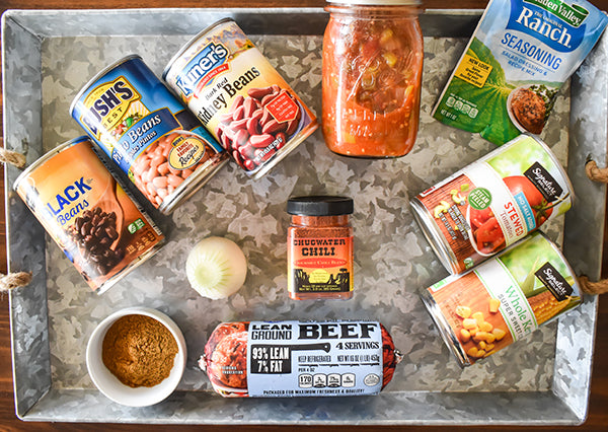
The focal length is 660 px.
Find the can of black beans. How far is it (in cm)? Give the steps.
Location: (87, 213)
Edge pixels: (43, 156), (132, 268)
Size in pixels = √((132 - 43)² + (268 - 156)²) = 143 px
True size ≈ 11.4 cm
Distance from the camera = focal length · true size / size in pixels = 660 · 11.4 / 143 = 52.6 cm
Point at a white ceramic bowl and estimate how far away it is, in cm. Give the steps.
Location: (114, 382)
Edge pixels: (86, 365), (185, 360)
Size in pixels = √((185 - 86)² + (365 - 360)²) = 99 px
True size ≈ 8.3 cm
Distance from the camera = focal length · true size / size in pixels = 660 · 8.3 / 99 = 55.3 cm
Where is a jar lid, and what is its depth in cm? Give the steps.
Location: (319, 206)
Edge pixels: (287, 206), (352, 206)
Size in pixels = 352 - 287 = 65 px
True size ≈ 5.1 cm
Distance from the camera = focal length · true size / size in pixels = 660 · 5.1 / 65 = 51.8 cm
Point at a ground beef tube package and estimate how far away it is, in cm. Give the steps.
Location: (300, 359)
Edge pixels: (199, 361), (399, 357)
Size in pixels = √((399 - 199)² + (361 - 357)²) = 200 px
True size ≈ 16.1 cm
Distance from the camera = focal length · true size / size in pixels = 660 · 16.1 / 200 = 53.1 cm
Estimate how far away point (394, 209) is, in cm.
57.6
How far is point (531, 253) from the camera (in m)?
0.54
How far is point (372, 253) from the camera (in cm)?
57.9
